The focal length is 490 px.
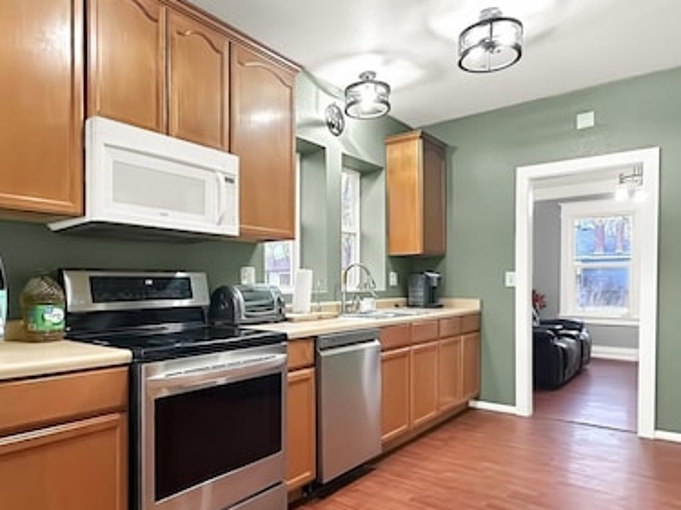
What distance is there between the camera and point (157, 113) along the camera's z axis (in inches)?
83.6

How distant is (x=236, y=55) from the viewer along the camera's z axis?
260cm

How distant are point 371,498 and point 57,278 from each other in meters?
1.90

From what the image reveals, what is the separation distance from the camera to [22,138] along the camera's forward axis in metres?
1.67

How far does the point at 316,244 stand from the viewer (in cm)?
372

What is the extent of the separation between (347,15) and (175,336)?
6.57 feet

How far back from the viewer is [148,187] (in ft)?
6.57

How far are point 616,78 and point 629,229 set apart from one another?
4.52 metres

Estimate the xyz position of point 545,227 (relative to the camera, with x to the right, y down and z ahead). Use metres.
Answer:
(3.24, -0.37, 8.53)

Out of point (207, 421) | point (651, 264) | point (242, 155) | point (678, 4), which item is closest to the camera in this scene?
point (207, 421)

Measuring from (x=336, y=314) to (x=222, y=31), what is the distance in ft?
6.52

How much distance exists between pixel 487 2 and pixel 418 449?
2.72 m

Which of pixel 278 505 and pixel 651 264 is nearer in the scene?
pixel 278 505

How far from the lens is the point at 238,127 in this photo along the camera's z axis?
2577mm

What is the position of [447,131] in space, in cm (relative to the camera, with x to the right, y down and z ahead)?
(95, -111, 494)

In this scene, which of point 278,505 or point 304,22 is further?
point 304,22

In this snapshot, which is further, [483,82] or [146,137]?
[483,82]

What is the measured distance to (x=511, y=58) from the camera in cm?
318

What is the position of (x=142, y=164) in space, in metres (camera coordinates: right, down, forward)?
(-0.81, -0.36, 1.99)

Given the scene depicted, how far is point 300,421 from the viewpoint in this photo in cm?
240

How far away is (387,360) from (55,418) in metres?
2.18

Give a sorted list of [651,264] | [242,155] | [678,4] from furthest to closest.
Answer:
[651,264], [678,4], [242,155]

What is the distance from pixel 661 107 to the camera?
400 cm
